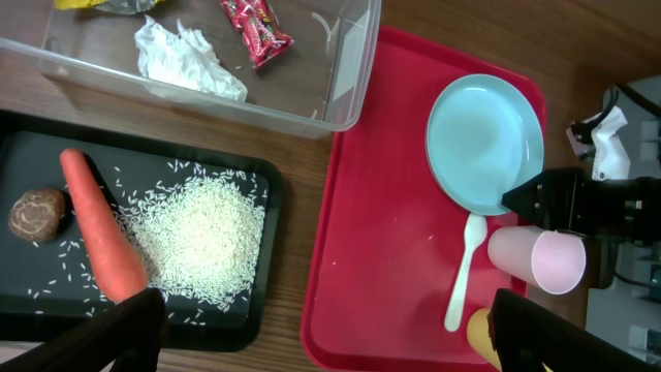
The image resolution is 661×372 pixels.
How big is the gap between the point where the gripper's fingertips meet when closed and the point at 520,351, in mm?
50

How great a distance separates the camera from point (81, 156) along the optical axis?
1.021 feet

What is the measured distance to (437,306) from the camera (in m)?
0.42

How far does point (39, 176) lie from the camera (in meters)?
0.31

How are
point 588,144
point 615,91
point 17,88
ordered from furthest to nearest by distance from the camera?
1. point 615,91
2. point 588,144
3. point 17,88

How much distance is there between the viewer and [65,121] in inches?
12.66

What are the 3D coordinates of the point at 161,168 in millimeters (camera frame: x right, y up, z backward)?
(-173, 18, -339)

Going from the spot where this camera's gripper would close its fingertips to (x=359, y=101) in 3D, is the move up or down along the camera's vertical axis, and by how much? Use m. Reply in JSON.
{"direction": "up", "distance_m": 0.111}

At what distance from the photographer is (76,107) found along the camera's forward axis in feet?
1.06

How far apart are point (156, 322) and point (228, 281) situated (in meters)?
0.27

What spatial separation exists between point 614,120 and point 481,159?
14.3 centimetres

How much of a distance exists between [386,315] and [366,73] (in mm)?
275

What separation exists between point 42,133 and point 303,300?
1.002ft

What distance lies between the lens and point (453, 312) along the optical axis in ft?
1.37

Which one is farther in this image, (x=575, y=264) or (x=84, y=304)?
(x=575, y=264)

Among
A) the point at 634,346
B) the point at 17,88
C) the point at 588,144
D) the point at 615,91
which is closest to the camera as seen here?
the point at 17,88

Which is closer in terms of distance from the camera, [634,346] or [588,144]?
[588,144]

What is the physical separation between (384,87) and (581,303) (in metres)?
0.43

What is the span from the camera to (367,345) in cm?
38.9

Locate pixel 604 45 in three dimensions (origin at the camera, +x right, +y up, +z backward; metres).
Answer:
(0.444, 0.229, -0.538)

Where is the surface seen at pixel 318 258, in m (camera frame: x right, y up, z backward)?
(-0.014, -0.081, -0.376)

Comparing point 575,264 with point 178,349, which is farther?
point 575,264

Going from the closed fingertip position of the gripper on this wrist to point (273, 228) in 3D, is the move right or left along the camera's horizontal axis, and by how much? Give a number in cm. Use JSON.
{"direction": "left", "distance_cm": 6.1}

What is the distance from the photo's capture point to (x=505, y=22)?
1.588 feet

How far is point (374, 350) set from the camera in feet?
1.28

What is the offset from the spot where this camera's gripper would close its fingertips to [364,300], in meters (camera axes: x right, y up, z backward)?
(0.039, -0.099, -0.297)

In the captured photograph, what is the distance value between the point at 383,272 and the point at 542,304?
0.829ft
